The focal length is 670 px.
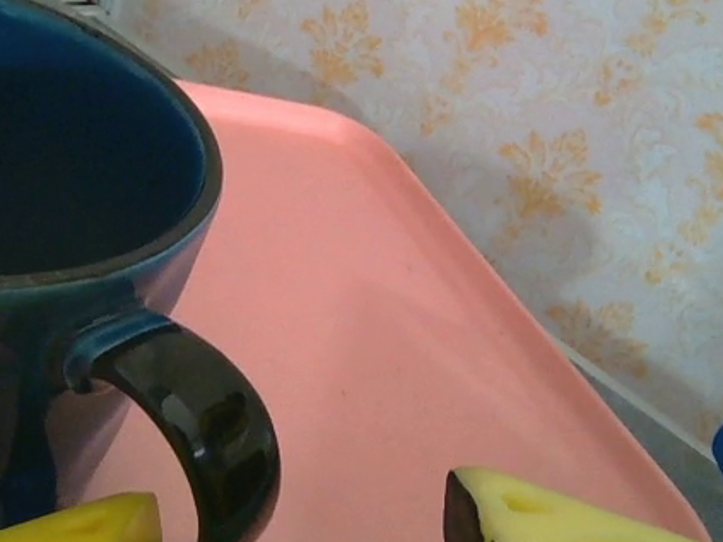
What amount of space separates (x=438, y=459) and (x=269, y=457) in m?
0.137

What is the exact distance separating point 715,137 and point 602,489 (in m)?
0.183

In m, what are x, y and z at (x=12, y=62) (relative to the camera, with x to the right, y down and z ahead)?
(-0.069, -0.041, 0.125)

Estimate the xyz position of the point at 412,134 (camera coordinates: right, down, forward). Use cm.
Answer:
(2.9, -7.9, 39.3)

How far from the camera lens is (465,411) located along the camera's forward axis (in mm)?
233

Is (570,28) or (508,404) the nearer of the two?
(508,404)

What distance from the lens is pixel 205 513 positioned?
0.076 meters

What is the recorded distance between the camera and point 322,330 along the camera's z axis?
0.756 feet

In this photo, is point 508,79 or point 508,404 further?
point 508,79

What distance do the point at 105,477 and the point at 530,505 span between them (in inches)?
4.26

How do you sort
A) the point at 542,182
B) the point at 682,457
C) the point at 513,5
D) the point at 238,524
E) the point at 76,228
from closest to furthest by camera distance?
the point at 238,524 → the point at 76,228 → the point at 682,457 → the point at 513,5 → the point at 542,182

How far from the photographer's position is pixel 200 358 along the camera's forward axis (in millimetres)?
83

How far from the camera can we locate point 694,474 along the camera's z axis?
0.268 metres

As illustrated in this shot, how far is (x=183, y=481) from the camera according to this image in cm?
16.2

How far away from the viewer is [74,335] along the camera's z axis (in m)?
0.080

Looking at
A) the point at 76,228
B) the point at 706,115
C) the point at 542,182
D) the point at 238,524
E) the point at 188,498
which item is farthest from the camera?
the point at 542,182

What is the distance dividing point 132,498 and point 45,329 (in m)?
0.024

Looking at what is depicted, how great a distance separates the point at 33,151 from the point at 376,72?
11.20 inches

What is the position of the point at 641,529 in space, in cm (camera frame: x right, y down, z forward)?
(3.0, 2.8, 7.7)

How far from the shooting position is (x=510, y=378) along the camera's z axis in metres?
0.260

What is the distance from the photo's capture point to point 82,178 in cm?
13.2

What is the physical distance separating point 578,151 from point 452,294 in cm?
12.3

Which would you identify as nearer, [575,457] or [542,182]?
[575,457]
